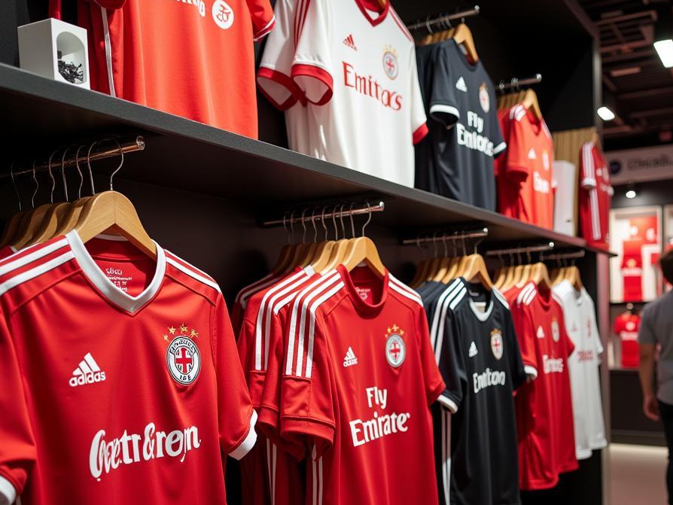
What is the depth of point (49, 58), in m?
1.276
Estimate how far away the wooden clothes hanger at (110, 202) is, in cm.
137.7
